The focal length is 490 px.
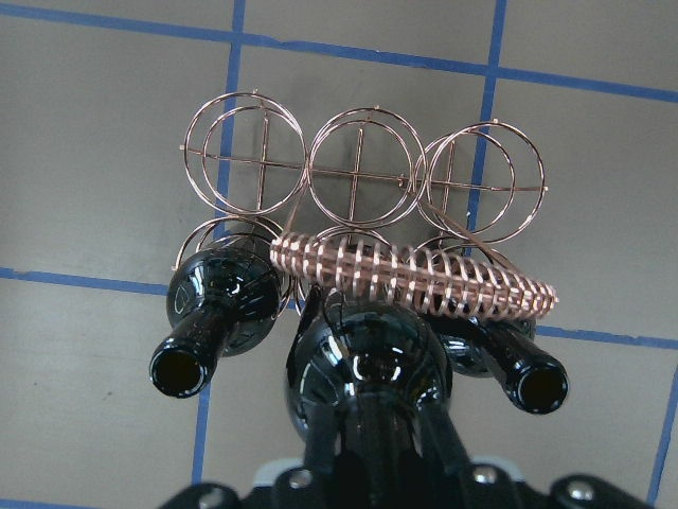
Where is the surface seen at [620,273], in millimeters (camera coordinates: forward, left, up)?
(482, -271, -22)

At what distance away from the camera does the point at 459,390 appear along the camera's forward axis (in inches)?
19.36

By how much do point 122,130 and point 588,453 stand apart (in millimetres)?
561

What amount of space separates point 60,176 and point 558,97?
18.50 inches

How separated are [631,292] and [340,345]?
1.376ft

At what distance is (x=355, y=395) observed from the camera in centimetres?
15.8

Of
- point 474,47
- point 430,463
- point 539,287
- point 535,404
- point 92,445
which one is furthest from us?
point 92,445

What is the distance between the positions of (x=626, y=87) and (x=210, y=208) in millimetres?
408

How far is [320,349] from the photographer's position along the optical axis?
0.18 meters

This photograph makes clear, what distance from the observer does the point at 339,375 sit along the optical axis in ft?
0.56

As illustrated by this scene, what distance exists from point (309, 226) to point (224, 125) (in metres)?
0.12

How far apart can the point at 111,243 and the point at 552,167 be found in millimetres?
424

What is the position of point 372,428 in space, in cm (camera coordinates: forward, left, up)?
(13.7, -0.8, -5.0)

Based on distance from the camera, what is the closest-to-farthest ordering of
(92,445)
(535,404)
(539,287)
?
1. (539,287)
2. (535,404)
3. (92,445)

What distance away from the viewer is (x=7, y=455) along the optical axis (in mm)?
487

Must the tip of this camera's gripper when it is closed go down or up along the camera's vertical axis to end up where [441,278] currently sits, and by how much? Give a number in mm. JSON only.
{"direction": "up", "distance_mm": 52}

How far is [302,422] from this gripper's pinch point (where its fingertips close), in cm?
3.5

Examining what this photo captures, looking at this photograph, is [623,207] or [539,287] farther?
[623,207]

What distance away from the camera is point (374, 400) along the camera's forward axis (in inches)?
6.02

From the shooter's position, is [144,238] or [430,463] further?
[144,238]

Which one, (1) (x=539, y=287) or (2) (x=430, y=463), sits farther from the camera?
(1) (x=539, y=287)

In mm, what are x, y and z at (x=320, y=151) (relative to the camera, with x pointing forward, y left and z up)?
(456, 23, 93)

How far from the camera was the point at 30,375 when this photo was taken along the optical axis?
0.48m

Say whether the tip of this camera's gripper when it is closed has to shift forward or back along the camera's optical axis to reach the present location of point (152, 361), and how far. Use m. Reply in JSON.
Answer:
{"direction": "forward", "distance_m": 0.062}

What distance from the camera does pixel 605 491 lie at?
104 mm

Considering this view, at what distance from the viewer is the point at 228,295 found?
0.29 m

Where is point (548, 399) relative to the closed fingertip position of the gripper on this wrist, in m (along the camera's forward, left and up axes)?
(0.063, -0.082, -0.007)
